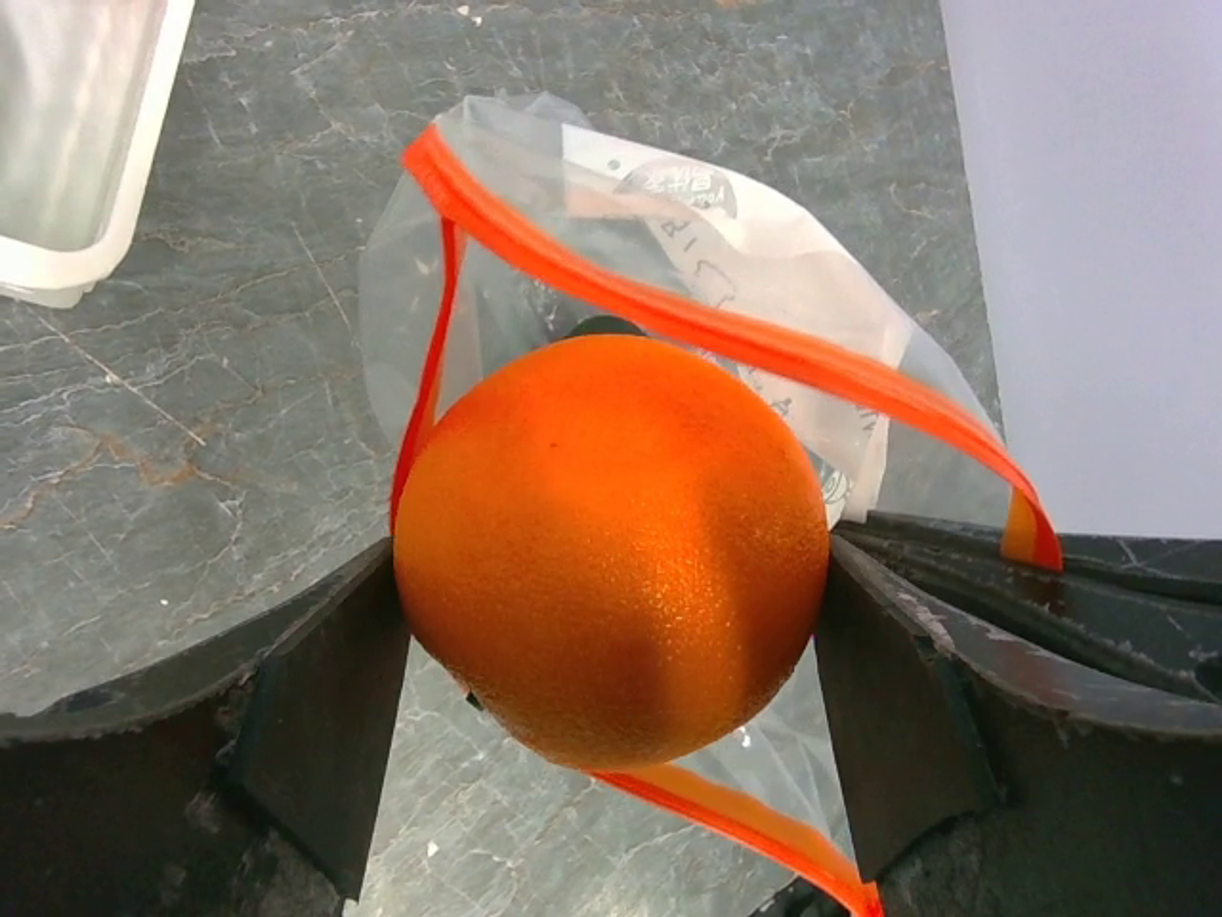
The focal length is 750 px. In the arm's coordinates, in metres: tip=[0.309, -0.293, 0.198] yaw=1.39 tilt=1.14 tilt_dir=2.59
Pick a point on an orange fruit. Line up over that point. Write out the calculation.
Orange fruit: at (613, 524)
Spot straight below the gripper: (610, 553)
Gap right in the image ~ -0.026 m
Gap up in the image ~ 0.004 m
Image right, in the arm's axes = (cos(yaw), sin(yaw)) = (cos(1.39), sin(1.39)) = (0.180, 0.984)
Image up, in the arm's axes = (-sin(yaw), cos(yaw)) = (-0.984, 0.180)
Move = gap right * image right + gap up * image up = -0.026 * (0.180, 0.984) + 0.004 * (-0.984, 0.180) = (-0.009, -0.025) m
Goal = tip + move = (0.309, -0.293) + (-0.009, -0.025) = (0.300, -0.318) m
Length of the move = sqrt((-0.009)**2 + (-0.025)**2) = 0.027 m
Lined up before moving (within 0.02 m)? 0.027 >= 0.02, so no
